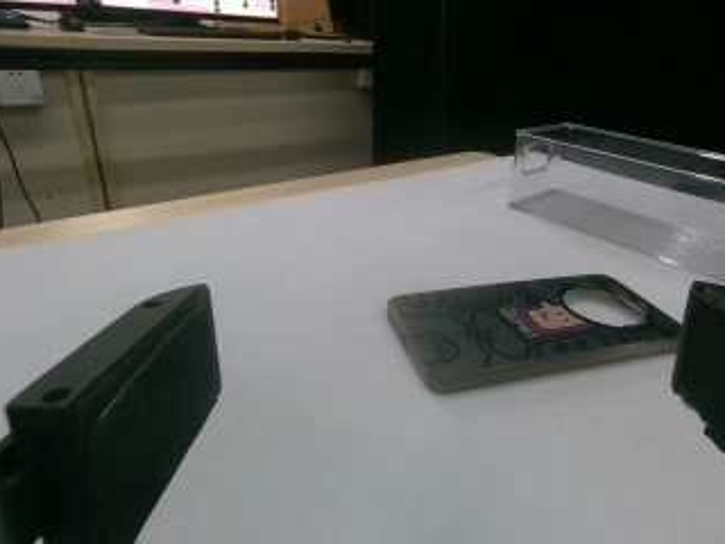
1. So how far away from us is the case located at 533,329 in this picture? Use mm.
265
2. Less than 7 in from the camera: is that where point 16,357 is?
no
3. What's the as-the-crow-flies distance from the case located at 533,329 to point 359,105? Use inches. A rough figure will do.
70
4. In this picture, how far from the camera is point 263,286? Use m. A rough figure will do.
0.32
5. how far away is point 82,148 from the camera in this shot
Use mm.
1349
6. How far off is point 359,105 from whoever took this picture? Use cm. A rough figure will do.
190
